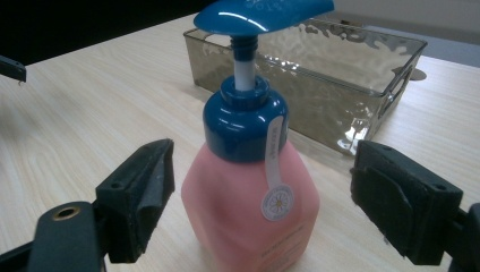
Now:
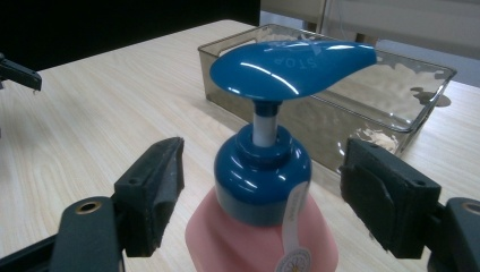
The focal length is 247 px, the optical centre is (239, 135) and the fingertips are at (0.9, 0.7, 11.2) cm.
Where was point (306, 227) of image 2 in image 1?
[287, 167]
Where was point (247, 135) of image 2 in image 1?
[230, 84]
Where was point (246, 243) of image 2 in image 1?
[235, 181]
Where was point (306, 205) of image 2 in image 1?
[286, 146]
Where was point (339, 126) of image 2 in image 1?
[320, 97]
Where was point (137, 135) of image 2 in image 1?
[129, 121]
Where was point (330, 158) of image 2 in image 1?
[314, 129]
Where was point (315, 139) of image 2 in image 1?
[300, 113]
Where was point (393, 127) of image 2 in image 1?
[367, 93]
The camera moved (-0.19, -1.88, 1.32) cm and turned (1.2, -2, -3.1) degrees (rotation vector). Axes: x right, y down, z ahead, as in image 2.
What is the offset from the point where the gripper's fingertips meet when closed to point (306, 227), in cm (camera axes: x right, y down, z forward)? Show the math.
Same point in image 1: (287, 167)
Lens distortion: small
Without the rotation = (287, 167) rotated by (-1.2, 2, 3.1) degrees = (294, 175)
Disparity in y = 175 - 227 = -52 px
Pixels from centre = 175 - 135 = 40 px
Depth = (focal length · move down - pixels from centre · move ahead) / disparity = (247 · (-1.88) - 40 · 1.32) / (-52) = (-464.36 - 52.8) / (-52) = -517.16 / (-52) = 9.9 cm
Right of the camera = (x - centre x) · depth / focal length = (306 - 239) · 9.9 / 247 = 2.7 cm
Down from the camera = (y - centre y) · depth / focal length = (227 - 135) · 9.9 / 247 = 3.7 cm
Offset = (right, down, depth) - fingertips = (2.7, 3.7, 9.9) - (0.9, 0.7, 11.2) = (1.8, 3.0, -1.3) cm
Between the fingers? no
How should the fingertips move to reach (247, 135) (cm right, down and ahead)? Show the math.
Same point in image 1: (230, 84)
Lens distortion: small
Without the rotation = (230, 84) rotated by (-1.2, 2, 3.1) degrees = (241, 89)
Disparity in y = 89 - 135 = -46 px
Pixels from centre = 89 - 135 = -46 px
Depth = (focal length · move down - pixels from centre · move ahead) / disparity = (247 · (-1.88) - (-46) · 1.32) / (-46) = (-464.36 - (-60.72)) / (-46) = -403.64 / (-46) = 8.8 cm
Right of the camera = (x - centre x) · depth / focal length = (247 - 239) · 8.8 / 247 = 0.3 cm
Down from the camera = (y - centre y) · depth / focal length = (135 - 135) · 8.8 / 247 = 0.0 cm
Offset = (right, down, depth) - fingertips = (0.3, 0.0, 8.8) - (0.9, 0.7, 11.2) = (-0.6, -0.7, -2.4) cm
Between the fingers? maybe
